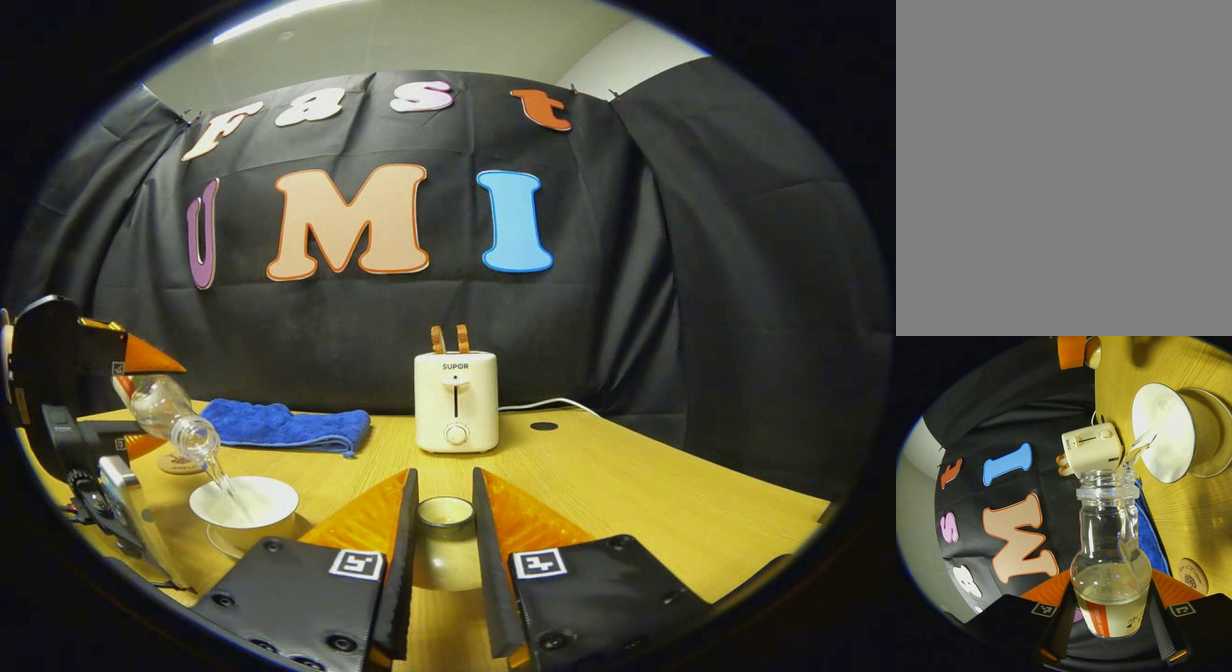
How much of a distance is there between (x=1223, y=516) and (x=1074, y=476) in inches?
19.81

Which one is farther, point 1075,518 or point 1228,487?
point 1075,518

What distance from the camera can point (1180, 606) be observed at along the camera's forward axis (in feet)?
0.15

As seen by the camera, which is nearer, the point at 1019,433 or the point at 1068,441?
the point at 1068,441

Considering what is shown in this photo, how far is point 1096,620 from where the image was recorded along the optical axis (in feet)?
0.29

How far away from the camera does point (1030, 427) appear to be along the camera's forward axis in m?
0.60

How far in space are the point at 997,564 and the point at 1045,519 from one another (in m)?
0.32

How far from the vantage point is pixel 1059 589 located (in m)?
0.10

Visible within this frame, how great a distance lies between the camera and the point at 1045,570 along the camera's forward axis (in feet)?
1.69

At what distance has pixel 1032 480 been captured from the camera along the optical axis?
0.58m

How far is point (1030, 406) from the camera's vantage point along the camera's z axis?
0.60 meters

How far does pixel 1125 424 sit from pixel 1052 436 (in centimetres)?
36.6

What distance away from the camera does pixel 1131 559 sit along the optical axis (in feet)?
0.28

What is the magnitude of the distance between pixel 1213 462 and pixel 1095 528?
119 mm

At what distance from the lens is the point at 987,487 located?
2.026 feet

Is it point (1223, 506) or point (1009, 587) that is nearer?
point (1223, 506)

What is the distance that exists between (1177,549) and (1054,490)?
458mm

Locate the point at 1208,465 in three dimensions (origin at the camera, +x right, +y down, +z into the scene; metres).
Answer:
(0.120, -0.041, 0.079)

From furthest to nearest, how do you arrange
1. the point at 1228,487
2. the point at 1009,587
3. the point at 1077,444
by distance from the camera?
the point at 1009,587 > the point at 1077,444 > the point at 1228,487

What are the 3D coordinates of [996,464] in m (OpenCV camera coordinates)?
(-0.321, -0.193, 0.617)

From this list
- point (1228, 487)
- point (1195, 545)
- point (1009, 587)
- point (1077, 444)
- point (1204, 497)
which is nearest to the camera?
point (1228, 487)

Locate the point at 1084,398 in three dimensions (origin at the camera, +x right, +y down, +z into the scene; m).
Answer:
(0.040, -0.565, 0.542)

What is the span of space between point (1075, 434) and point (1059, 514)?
1.026ft
